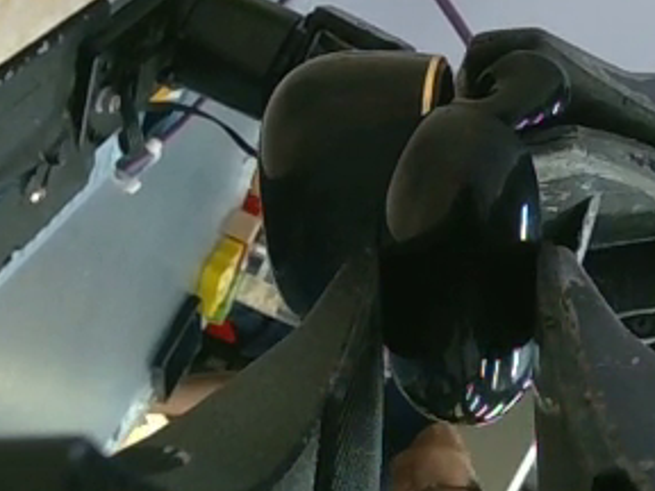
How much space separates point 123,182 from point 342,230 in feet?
1.473

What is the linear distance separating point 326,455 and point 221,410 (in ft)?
0.046

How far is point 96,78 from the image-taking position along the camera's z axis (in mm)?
456

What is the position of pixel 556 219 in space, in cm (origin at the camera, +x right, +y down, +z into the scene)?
(4.6, -0.5, 19.2)

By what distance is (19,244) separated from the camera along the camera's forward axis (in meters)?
0.478

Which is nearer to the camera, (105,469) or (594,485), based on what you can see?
(105,469)

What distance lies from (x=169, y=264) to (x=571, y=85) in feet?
2.214

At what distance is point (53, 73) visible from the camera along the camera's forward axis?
17.00 inches

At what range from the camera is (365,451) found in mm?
103

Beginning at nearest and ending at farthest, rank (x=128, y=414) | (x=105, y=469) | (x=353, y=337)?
(x=105, y=469)
(x=353, y=337)
(x=128, y=414)

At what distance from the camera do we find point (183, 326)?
0.946m

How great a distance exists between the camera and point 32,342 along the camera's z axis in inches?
22.63

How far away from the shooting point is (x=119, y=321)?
0.747 metres

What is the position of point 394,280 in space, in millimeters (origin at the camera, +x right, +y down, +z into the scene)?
(9, 4, 132)

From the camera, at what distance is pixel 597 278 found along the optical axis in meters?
0.220

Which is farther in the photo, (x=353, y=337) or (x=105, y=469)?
(x=353, y=337)

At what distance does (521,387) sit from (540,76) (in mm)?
51

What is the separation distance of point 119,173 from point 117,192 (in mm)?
19

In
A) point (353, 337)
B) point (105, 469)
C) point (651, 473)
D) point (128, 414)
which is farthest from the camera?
point (128, 414)

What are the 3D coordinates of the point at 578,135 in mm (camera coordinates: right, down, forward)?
(41, -18, 157)

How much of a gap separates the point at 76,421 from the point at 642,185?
64.8cm

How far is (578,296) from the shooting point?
0.118 meters
